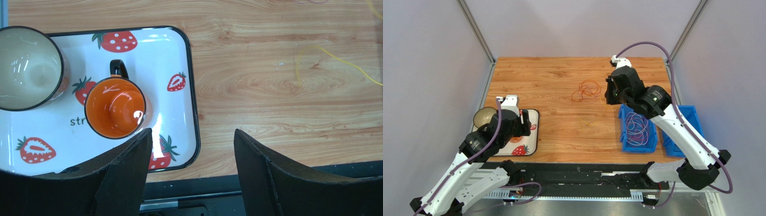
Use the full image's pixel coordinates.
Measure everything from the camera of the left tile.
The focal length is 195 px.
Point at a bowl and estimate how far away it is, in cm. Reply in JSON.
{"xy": [27, 67], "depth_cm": 33.5}
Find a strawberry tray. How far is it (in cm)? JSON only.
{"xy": [148, 58], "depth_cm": 37.1}
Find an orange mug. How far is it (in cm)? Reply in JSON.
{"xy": [114, 108], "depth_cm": 35.4}
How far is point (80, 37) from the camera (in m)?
0.36
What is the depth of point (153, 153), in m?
0.36
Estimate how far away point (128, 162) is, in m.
0.09
